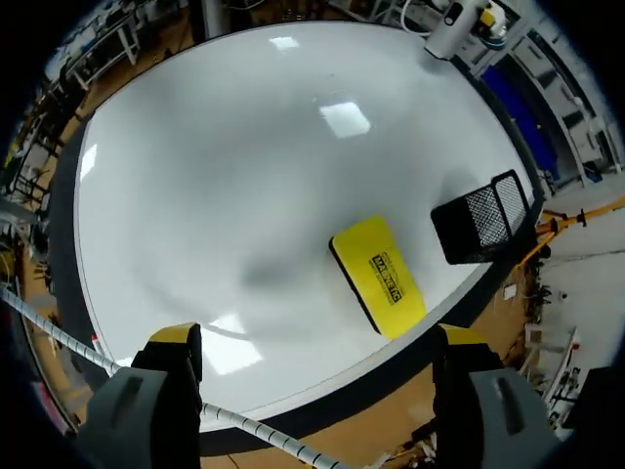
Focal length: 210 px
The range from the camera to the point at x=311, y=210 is 7.6 in.
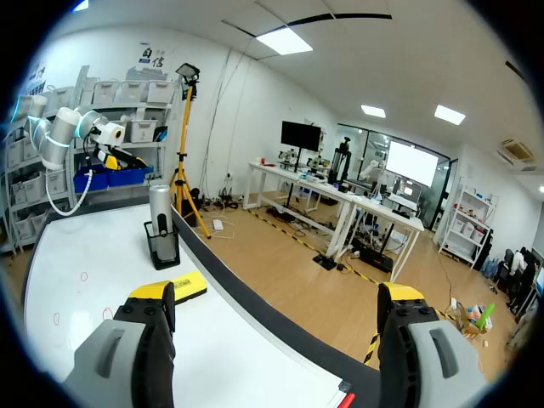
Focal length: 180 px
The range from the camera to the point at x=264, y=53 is 86.6 in.
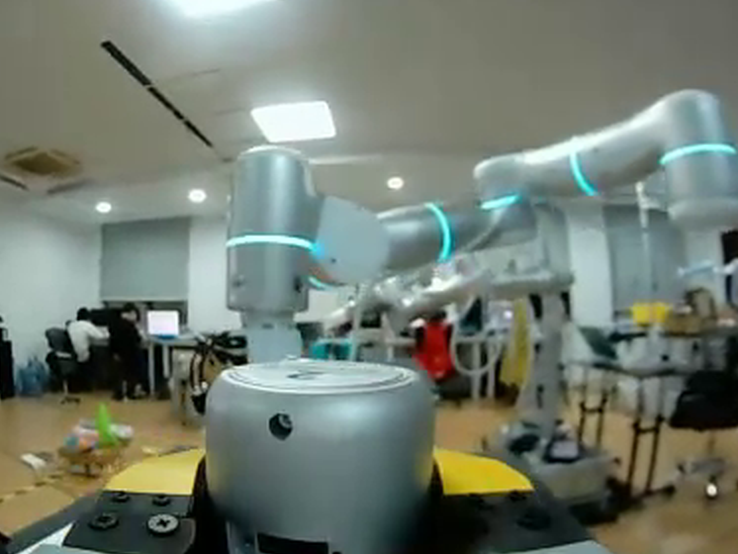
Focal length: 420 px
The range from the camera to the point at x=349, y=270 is 19.8 in.
